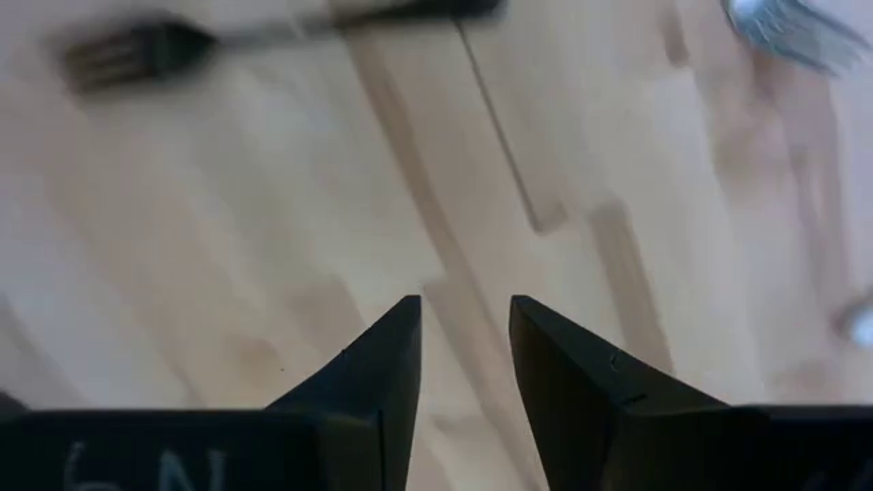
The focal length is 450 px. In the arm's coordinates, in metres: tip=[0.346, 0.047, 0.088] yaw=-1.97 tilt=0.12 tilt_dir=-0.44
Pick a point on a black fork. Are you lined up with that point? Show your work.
Black fork: pixel (179, 49)
Spot straight below the gripper: (457, 237)
Error right in the picture ≈ -0.109 m
Error up in the picture ≈ 0.076 m
Picture right, in the arm's axes = (cos(yaw), sin(yaw)) = (cos(-1.97), sin(-1.97)) = (-0.389, -0.921)
Picture up, in the arm's axes = (-sin(yaw), cos(yaw)) = (0.921, -0.389)
Move = error right × picture right + error up × picture up = -0.109 × (-0.389, -0.921) + 0.076 × (0.921, -0.389) = (0.112, 0.071) m
Goal = tip + move = (0.346, 0.047) + (0.112, 0.071) = (0.458, 0.118) m
Distance to move = √(0.112² + 0.071²) = 0.133 m
Lined up (within 0.02 m)? 0.133 ≥ 0.02, so no
